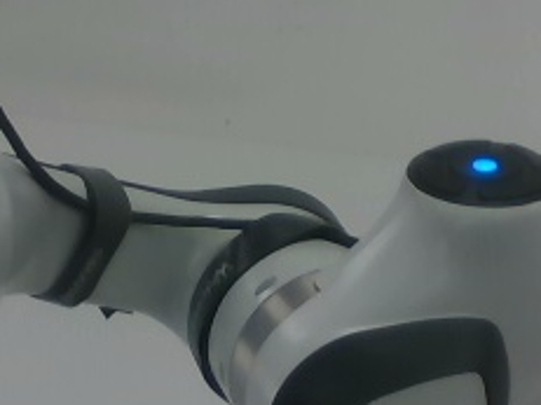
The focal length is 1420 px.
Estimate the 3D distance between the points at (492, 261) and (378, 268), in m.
0.049
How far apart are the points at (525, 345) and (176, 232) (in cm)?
17.0
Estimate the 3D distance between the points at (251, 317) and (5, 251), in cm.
14.4
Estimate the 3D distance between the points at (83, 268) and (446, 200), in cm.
17.0
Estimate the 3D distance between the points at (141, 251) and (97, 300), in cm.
3.3
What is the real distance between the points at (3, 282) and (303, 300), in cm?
14.6
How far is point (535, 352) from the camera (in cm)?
63.2
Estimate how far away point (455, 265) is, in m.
0.609
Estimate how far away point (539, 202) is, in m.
0.608
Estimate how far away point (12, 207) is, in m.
0.551
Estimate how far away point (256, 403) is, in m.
0.623
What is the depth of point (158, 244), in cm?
67.7
